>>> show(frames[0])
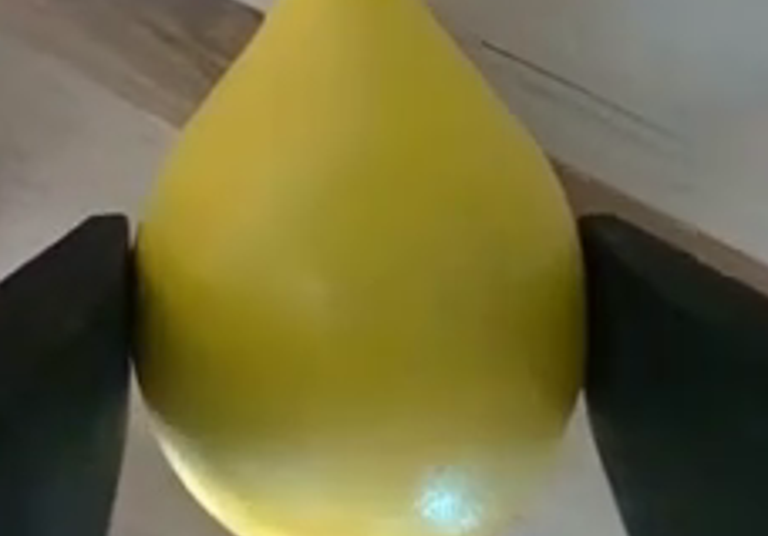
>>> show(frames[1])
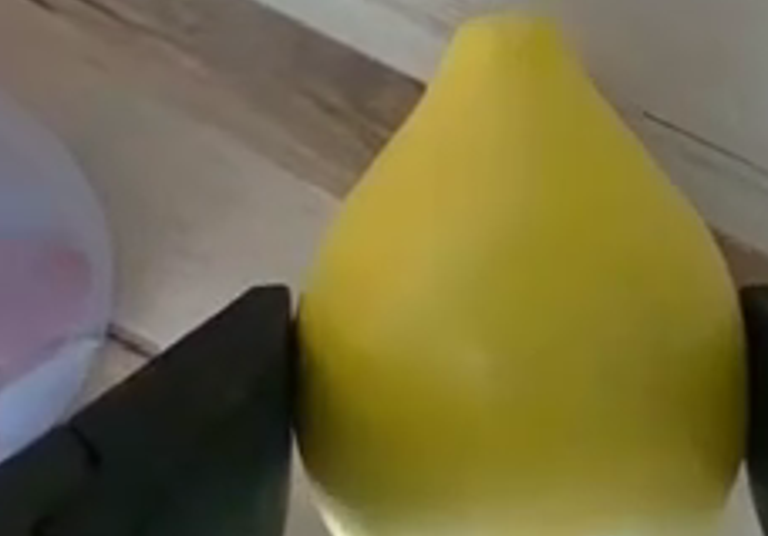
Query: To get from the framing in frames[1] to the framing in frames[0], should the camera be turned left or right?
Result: Right
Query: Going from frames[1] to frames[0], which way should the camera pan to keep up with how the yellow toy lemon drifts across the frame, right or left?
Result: Left
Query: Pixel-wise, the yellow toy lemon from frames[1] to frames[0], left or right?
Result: Left
